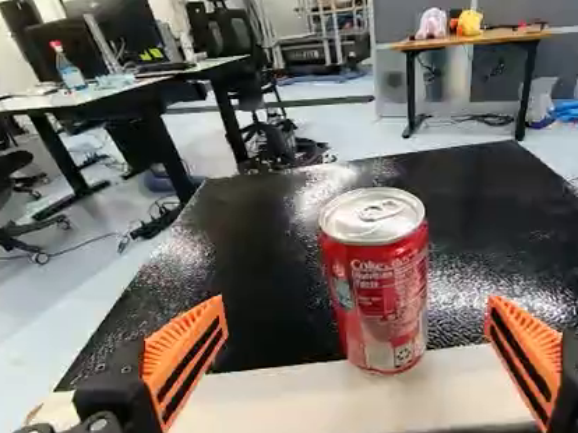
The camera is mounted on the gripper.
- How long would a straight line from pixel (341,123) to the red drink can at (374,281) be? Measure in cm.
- My estimate is 341.4 centimeters.
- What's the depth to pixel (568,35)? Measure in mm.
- Roughly 2229 millimeters from the viewpoint.
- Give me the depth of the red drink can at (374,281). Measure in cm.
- That's 15.8 centimeters.
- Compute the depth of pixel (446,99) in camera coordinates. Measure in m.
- About 2.845 meters from the camera.
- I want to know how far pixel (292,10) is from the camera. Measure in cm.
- It's 607.9 centimeters away.
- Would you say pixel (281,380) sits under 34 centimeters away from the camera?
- Yes
